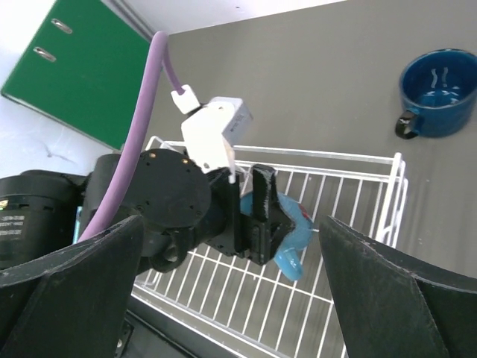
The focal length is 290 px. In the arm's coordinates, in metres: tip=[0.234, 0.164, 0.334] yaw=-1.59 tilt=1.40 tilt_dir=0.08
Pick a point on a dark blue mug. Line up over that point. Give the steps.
Dark blue mug: pixel (437, 83)
Where the gripper would land: (348, 295)
Offset right in the image ≈ 0.178 m
Offset up in the image ≈ 0.264 m
Image right, in the arm's axes = (cos(yaw), sin(yaw)) = (cos(-1.59), sin(-1.59)) = (-0.019, -1.000)
Image up, in the arm's axes = (-sin(yaw), cos(yaw)) = (1.000, -0.019)
Move = offset right × image right + offset up × image up = 0.178 × (-0.019, -1.000) + 0.264 × (1.000, -0.019) = (0.261, -0.183) m
Goal = tip + move = (0.234, 0.164) + (0.261, -0.183) = (0.495, -0.019) m
Distance to move = √(0.261² + (-0.183)²) = 0.319 m
Lined up already (within 0.02 m)? 0.319 ≥ 0.02, so no
